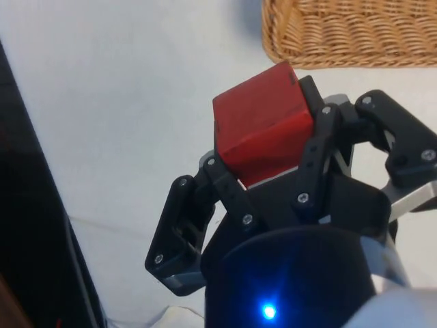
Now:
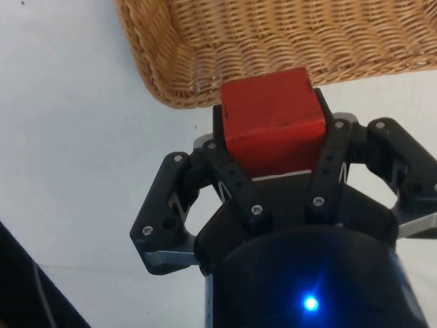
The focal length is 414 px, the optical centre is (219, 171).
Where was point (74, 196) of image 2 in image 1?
[130, 148]
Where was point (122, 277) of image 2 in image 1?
[145, 241]
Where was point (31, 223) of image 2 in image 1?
[76, 169]
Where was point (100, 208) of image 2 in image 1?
[151, 164]
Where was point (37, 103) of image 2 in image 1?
[130, 44]
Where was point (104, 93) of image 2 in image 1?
[197, 45]
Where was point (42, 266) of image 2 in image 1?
[71, 220]
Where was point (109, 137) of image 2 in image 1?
[186, 92]
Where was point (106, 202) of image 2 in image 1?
[158, 159]
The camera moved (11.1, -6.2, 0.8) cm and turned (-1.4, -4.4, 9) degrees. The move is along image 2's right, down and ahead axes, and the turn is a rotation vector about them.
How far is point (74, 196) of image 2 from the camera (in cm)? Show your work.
Same point in image 1: (130, 148)
Lens distortion: small
With the camera's turn undone = (130, 148) rotated by (1.4, 4.4, -9) degrees = (159, 150)
Shift in x = 159 - 74 = 85 px
Pixels from centre = 159 - 219 = -60 px
Depth = (focal length · move right - pixels from centre · move ahead) / shift = (414 · 11.1 - (-60) · 0.8) / 85 = (4595.4 - (-48)) / 85 = 4643.4 / 85 = 54.6 cm
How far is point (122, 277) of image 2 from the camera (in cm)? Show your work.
Same point in image 1: (145, 241)
Lens distortion: small
With the camera's turn undone = (145, 241) rotated by (1.4, 4.4, -9) degrees = (188, 238)
Shift in x = 188 - 122 = 66 px
Pixels from centre = 188 - 219 = -31 px
Depth = (focal length · move right - pixels from centre · move ahead) / shift = (414 · 11.1 - (-31) · 0.8) / 66 = (4595.4 - (-24.8)) / 66 = 4620.2 / 66 = 70.0 cm
